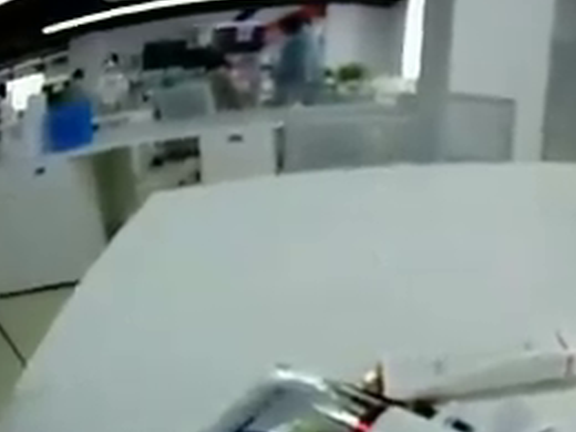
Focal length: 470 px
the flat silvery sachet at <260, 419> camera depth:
13.4 in
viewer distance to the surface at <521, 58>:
100.1 in
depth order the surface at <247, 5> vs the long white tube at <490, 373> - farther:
the surface at <247, 5>
